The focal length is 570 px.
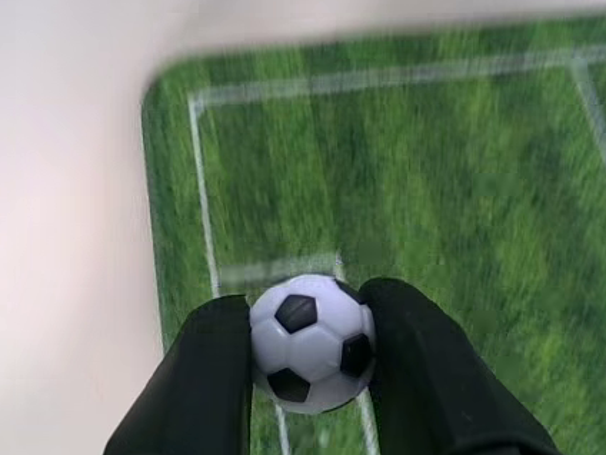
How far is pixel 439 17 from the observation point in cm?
18.0

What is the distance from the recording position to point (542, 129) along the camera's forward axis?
0.17 meters

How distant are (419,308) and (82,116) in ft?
0.40

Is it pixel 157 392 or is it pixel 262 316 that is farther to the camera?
pixel 262 316

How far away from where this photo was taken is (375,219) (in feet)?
0.51

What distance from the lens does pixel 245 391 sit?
0.234 feet

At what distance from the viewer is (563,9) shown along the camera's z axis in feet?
0.60

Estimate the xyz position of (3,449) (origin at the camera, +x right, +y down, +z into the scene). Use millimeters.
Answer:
(-71, 52, 126)

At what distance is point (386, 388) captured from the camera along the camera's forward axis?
81 millimetres

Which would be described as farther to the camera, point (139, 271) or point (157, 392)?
point (139, 271)

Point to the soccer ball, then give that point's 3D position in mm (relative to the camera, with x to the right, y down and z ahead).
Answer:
(312,344), at (1, 17, 83)

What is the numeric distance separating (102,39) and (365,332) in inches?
5.30

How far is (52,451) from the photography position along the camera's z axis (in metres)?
0.13

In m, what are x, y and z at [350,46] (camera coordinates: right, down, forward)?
(0.014, -0.054, 0.174)

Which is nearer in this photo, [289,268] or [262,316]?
[262,316]

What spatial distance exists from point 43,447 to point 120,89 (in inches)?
3.98

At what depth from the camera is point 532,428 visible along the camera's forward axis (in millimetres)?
63
